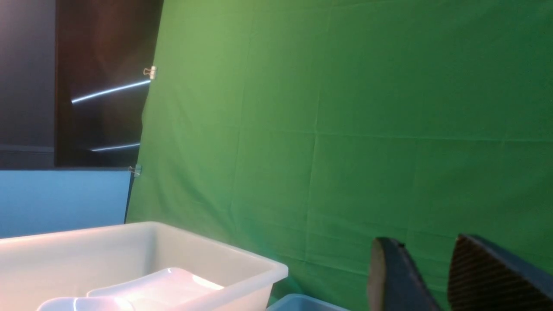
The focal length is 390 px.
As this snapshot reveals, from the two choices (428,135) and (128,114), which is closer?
(428,135)

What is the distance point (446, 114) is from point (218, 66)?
51.3cm

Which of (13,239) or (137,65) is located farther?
(137,65)

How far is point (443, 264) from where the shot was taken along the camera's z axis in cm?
62.3

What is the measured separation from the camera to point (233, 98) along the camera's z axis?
872mm

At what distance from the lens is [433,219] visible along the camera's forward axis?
24.88 inches

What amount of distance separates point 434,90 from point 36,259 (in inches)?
29.33

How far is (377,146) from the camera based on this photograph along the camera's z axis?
0.69 meters

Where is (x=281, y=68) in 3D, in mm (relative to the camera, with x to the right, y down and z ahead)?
(-6, -193, 804)

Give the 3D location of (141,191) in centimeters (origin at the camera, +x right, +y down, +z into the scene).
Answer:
(-37.4, 7.5, 102.6)

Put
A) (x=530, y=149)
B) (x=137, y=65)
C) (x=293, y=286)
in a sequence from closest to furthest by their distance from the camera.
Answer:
(x=530, y=149)
(x=293, y=286)
(x=137, y=65)

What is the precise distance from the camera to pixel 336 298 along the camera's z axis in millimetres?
723

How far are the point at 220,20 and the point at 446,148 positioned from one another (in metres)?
0.58

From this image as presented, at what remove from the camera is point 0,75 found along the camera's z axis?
2.981 ft

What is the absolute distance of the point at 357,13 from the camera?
28.12 inches

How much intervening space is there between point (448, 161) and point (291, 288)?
0.38 metres

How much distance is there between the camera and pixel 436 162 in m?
0.63

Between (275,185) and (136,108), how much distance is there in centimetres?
49.2

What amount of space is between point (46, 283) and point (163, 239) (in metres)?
0.25

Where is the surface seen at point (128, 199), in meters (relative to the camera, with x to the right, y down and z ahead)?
(-0.422, 0.099, 1.060)

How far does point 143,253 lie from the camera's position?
0.91 metres

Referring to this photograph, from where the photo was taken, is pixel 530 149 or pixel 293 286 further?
pixel 293 286

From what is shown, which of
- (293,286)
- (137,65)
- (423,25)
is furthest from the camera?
(137,65)
